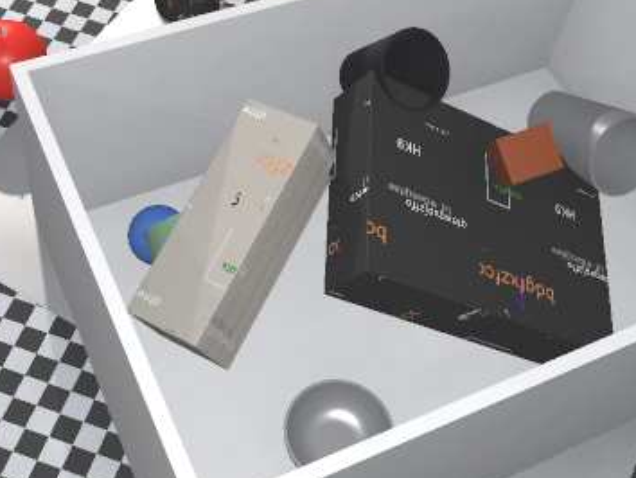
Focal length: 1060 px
How far off is the bowl @ (331, 419) from whoever took this picture?
Answer: 92.8 cm
What is the distance between the camera and the spot at pixel (451, 29)?
Answer: 104.7 cm
Estimate the real-world distance between the spot at pixel (451, 29) and the box @ (236, 234).
Answer: 36.5 cm
How far is the cup @ (584, 132) from where the picture was taken?
Answer: 94.6 cm
Please report the distance between the lens and the box @ (236, 234).
Answer: 82.0 cm
How far away does the spot at pixel (47, 191) sit from the point where this was shot?
Answer: 84.2 cm
Give the depth of the spot at pixel (209, 126) relative to the camera.
Answer: 99.6 cm
I'd like the distance from the camera to the spot at pixel (505, 460).
Answer: 87.0 cm
